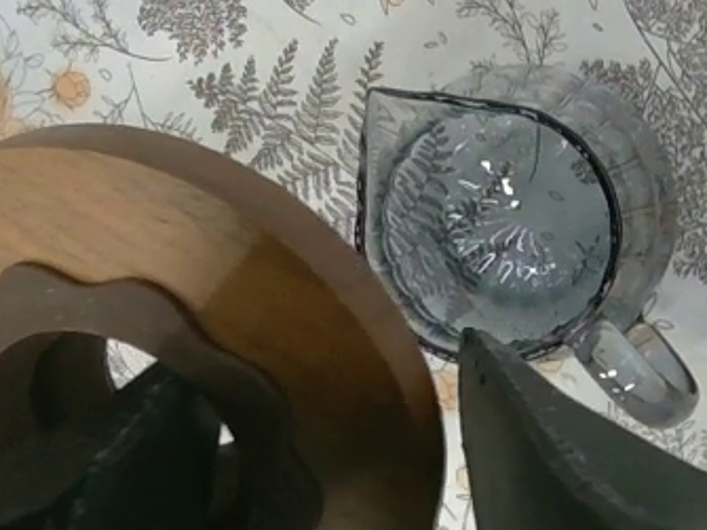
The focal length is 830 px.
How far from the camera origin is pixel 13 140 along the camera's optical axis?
0.11 metres

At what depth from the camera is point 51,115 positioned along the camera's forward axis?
39.0 cm

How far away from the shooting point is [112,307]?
0.367 feet

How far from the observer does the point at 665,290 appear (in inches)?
12.26

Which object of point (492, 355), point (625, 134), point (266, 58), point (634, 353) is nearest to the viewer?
point (492, 355)

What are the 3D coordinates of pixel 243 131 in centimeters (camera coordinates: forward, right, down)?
(35.9, -4.8, -5.8)

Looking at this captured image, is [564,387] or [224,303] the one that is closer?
[224,303]

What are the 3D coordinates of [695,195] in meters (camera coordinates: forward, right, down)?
(0.304, 0.126, -0.026)

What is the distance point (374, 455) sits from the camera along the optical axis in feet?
0.37

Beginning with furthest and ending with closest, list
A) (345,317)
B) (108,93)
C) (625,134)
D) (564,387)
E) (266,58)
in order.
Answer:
(108,93) > (266,58) > (564,387) > (625,134) > (345,317)

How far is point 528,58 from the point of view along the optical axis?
316 mm

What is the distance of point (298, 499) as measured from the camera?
0.386 feet

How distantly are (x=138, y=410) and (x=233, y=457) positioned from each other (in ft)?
0.10

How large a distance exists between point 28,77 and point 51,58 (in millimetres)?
16

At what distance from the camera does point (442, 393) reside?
34.4 centimetres

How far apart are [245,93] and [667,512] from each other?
0.31 metres

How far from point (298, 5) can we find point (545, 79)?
109mm

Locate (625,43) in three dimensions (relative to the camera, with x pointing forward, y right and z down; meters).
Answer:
(0.304, 0.101, -0.082)

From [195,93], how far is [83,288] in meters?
0.27

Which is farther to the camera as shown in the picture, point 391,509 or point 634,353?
point 634,353

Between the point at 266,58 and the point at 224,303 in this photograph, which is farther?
the point at 266,58

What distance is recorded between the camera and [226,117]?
14.19 inches
